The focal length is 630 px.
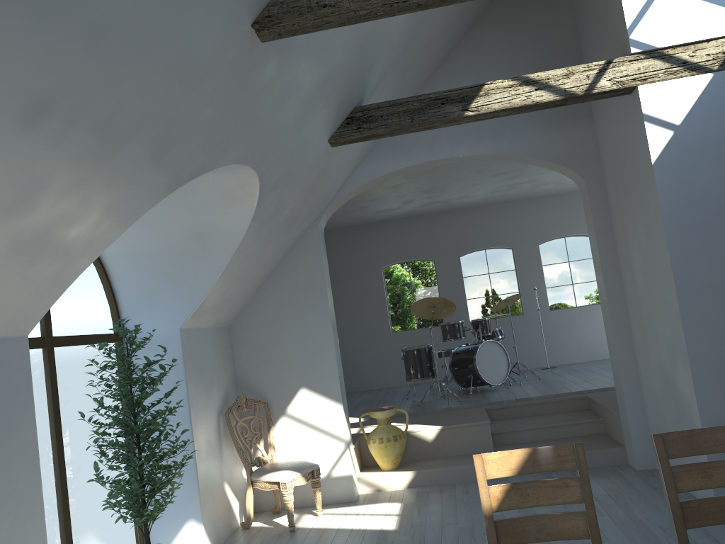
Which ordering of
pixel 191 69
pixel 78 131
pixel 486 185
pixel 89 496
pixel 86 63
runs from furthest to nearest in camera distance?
pixel 486 185, pixel 89 496, pixel 191 69, pixel 78 131, pixel 86 63

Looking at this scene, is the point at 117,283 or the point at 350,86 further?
the point at 117,283

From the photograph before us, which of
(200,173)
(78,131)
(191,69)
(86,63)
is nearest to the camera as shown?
(86,63)

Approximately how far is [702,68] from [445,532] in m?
3.93

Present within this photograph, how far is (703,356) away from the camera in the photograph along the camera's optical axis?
175 inches

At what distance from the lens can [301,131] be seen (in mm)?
4360

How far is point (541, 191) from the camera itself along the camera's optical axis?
34.6 ft

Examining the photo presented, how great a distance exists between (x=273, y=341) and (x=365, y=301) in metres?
5.19

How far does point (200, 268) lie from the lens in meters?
4.97

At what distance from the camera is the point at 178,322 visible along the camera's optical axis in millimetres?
5069

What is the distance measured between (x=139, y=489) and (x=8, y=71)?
3.04 meters

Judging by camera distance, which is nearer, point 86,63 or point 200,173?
point 86,63

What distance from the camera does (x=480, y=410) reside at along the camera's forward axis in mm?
7287

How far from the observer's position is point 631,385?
570 centimetres

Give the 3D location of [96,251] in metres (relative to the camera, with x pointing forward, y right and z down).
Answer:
(3.20, -1.36, -0.11)

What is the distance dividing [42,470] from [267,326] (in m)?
2.57

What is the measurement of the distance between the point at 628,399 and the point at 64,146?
509cm

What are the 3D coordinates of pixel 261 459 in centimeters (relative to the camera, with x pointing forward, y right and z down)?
(576, -93, 172)

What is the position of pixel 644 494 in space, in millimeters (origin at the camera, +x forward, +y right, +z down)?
(4974, 2235, 1759)

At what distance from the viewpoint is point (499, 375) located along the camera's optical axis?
8690mm

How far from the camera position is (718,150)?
453cm

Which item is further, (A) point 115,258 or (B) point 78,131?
(A) point 115,258

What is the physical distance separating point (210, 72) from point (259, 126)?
0.82 m
